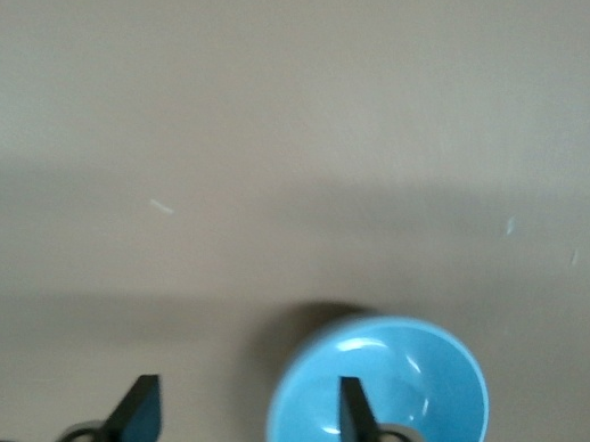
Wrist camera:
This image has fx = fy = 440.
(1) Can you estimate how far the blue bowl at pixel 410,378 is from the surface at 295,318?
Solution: roughly 0.091 m
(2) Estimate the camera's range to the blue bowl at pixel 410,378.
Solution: roughly 0.301 m
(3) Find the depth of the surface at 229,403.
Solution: roughly 0.291 m
